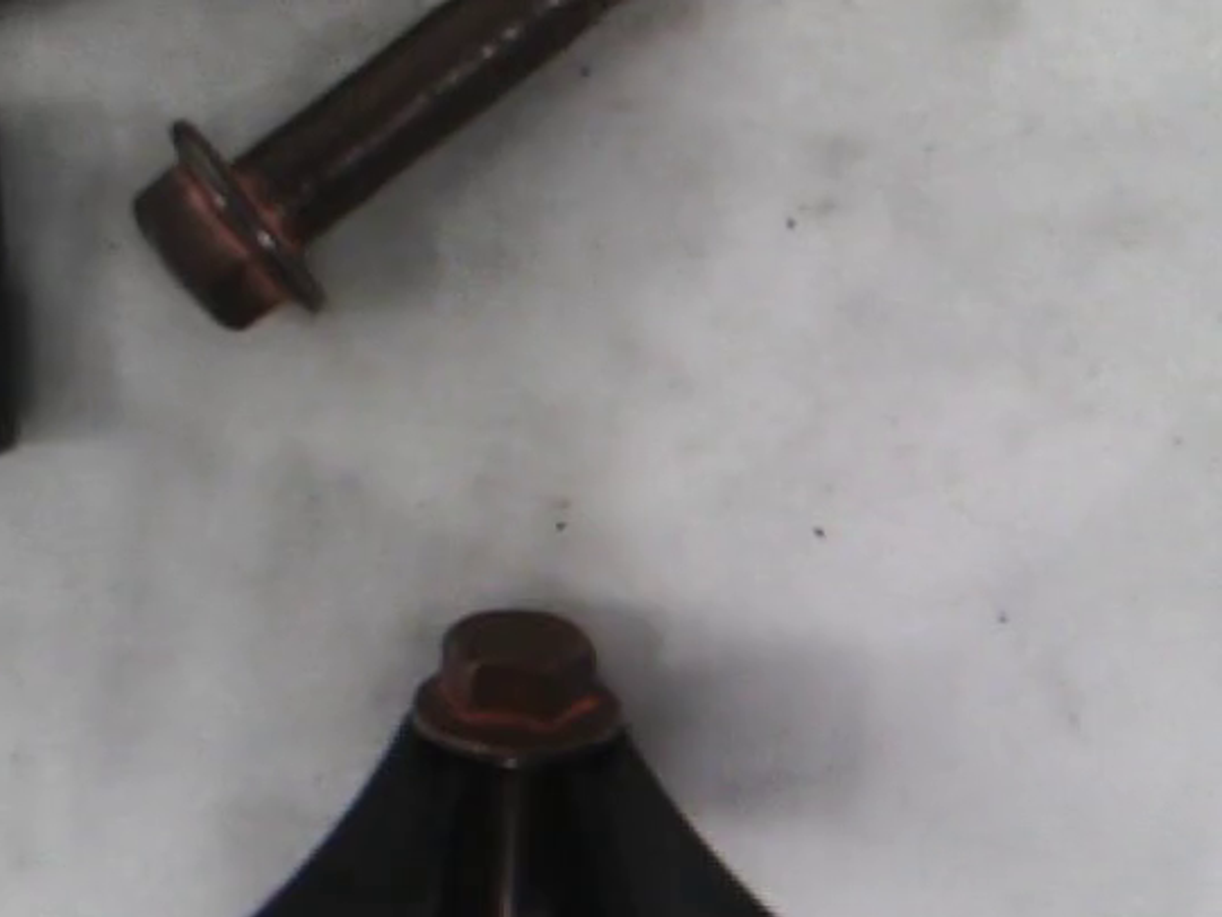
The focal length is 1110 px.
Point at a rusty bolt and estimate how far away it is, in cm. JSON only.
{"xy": [516, 699], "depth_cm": 10.5}
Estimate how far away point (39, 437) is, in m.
0.114
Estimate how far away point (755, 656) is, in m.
0.119
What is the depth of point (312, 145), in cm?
9.8
